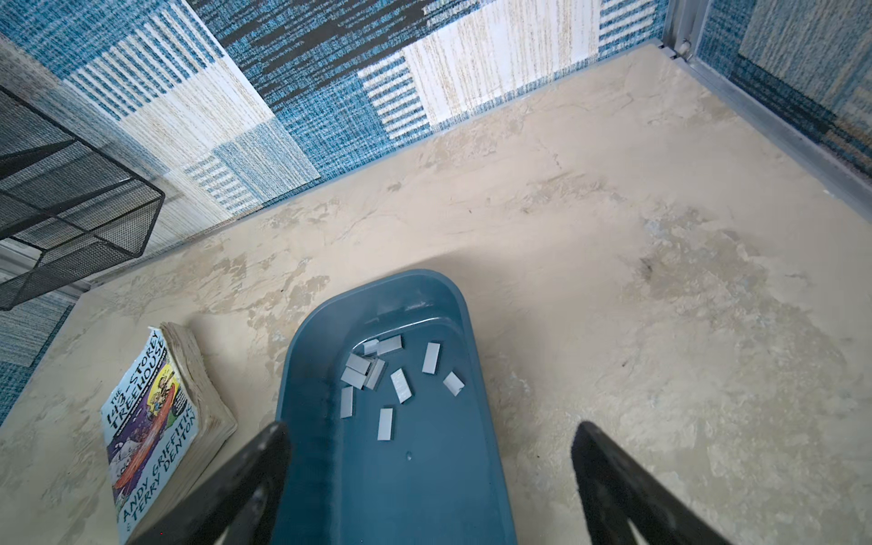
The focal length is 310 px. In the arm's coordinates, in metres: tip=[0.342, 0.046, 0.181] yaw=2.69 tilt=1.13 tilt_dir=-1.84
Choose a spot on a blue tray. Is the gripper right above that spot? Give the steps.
Blue tray: pixel (413, 489)
Spot straight below the gripper: (493, 471)
Error right in the image ≈ -0.076 m
Error up in the image ≈ -0.004 m
Image right, in the arm's axes = (cos(yaw), sin(yaw)) = (cos(2.69), sin(2.69)) = (-0.900, 0.436)
Image up, in the arm's axes = (-sin(yaw), cos(yaw)) = (-0.436, -0.900)
Move = error right × image right + error up × image up = -0.076 × (-0.900, 0.436) + (-0.004) × (-0.436, -0.900) = (0.070, -0.030) m
Goal = tip + move = (0.342, 0.046) + (0.070, -0.030) = (0.412, 0.016) m
Distance to move = √(0.070² + (-0.030)²) = 0.076 m
Lined up (within 0.02 m)? 0.076 ≥ 0.02, so no
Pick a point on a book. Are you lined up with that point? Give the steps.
Book: pixel (168, 418)
Spot straight below the gripper: (493, 471)
Error right in the image ≈ -0.358 m
Error up in the image ≈ 0.061 m
Image right, in the arm's axes = (cos(yaw), sin(yaw)) = (cos(2.69), sin(2.69)) = (-0.900, 0.436)
Image up, in the arm's axes = (-sin(yaw), cos(yaw)) = (-0.436, -0.900)
Move = error right × image right + error up × image up = -0.358 × (-0.900, 0.436) + 0.061 × (-0.436, -0.900) = (0.296, -0.211) m
Goal = tip + move = (0.342, 0.046) + (0.296, -0.211) = (0.638, -0.165) m
Distance to move = √(0.296² + (-0.211)²) = 0.364 m
Lined up (within 0.02 m)? 0.364 ≥ 0.02, so no
